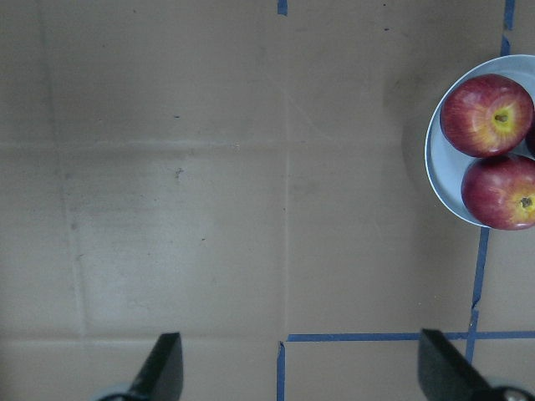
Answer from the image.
Along the tool's pointing axis, how far past the tip is the apple near (x=487, y=112) in cm? Format: JSON -> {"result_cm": 20.9}
Give the lateral move that would center the gripper on the apple near (x=487, y=112). (Unit: cm) Format: JSON Count right as positive. -> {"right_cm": 18.6}
